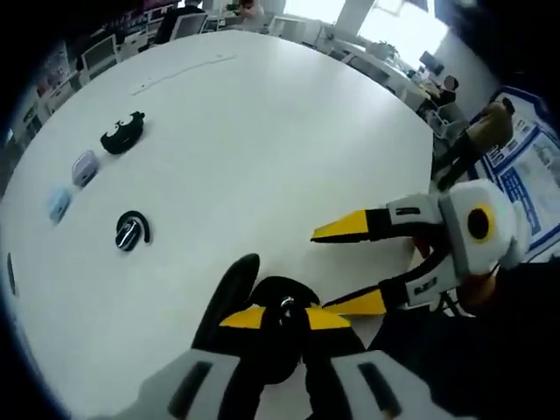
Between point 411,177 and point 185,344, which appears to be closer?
point 185,344

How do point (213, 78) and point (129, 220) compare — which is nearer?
point (129, 220)

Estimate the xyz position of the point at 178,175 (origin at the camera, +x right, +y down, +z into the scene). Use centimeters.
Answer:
(-11.7, -5.1, 17.7)

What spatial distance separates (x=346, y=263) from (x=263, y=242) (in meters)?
0.09

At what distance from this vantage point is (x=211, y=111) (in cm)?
22.7

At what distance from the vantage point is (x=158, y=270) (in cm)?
13.6

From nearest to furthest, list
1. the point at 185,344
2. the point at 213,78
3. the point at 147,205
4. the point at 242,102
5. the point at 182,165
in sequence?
the point at 185,344 < the point at 147,205 < the point at 182,165 < the point at 242,102 < the point at 213,78

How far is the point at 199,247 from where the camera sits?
0.507 ft

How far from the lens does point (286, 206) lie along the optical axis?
0.624ft

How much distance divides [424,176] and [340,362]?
0.40m

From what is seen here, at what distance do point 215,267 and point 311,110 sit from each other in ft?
0.93

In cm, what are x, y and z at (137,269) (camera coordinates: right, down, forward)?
(-13.9, 4.6, 13.0)

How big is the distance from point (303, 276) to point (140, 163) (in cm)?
23.3

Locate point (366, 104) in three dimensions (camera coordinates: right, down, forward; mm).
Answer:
(201, -285, 353)

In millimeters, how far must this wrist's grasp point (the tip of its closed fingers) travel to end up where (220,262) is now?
63

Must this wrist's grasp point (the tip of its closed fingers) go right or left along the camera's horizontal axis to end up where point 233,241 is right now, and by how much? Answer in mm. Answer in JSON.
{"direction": "left", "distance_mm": 44}

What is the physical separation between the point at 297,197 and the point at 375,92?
0.53 meters

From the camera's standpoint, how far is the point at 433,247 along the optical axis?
0.455 feet

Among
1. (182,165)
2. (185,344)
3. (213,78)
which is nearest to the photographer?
(185,344)

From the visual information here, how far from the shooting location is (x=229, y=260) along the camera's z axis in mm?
157

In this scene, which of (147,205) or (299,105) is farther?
(299,105)

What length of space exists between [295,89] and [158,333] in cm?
43.0

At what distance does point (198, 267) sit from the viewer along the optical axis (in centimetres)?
14.7

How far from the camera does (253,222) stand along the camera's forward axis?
0.576 feet

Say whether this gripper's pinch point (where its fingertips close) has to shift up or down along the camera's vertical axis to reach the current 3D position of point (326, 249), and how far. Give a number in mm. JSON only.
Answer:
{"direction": "up", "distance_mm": 21}

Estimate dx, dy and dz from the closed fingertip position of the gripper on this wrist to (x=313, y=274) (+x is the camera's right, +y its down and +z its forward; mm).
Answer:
(31, 0, 45)

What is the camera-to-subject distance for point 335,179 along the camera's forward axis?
0.22m
